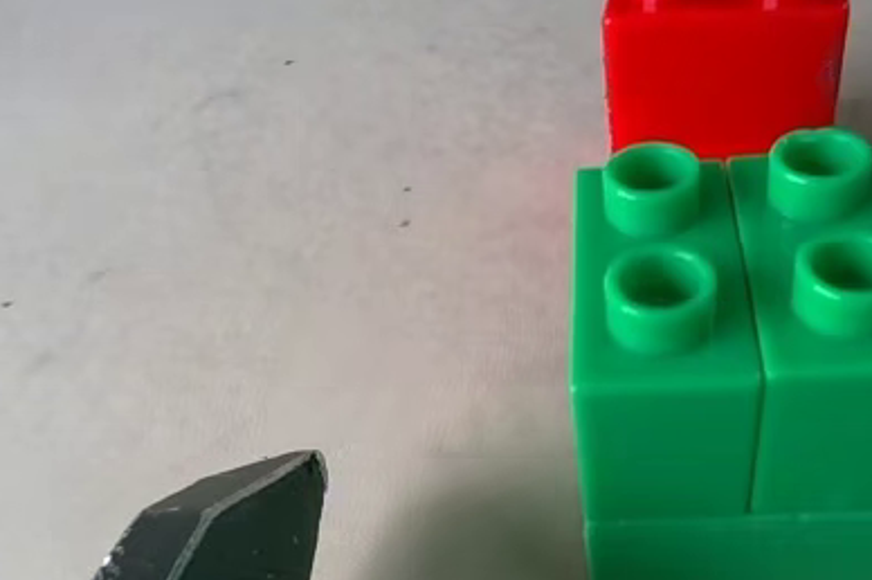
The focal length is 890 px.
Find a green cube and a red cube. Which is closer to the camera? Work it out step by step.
Green cube: at (749, 369), depth ≈ 7.6 cm
Red cube: at (727, 21), depth ≈ 11.6 cm
Depths: 7.6 < 11.6
Closer to the camera: green cube
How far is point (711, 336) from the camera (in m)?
0.079
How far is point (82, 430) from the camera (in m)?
0.129
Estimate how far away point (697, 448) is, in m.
0.081
